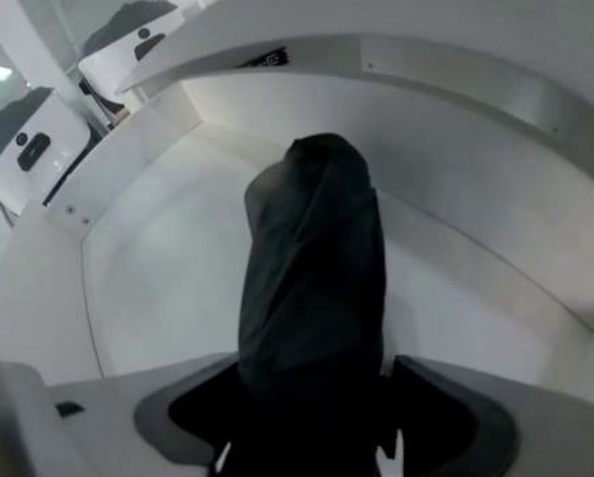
Looking through the camera, pixel (485,355) is about 7.4 cm away.
From the viewpoint of this photo, pixel (463,252) is 10.5 cm away.
Pixel (438,213) has a depth from the camera of 11.7 cm.
The camera sees pixel (423,302) at a depth of 9.9 cm.
Pixel (396,200) is at a depth of 13.7 cm.
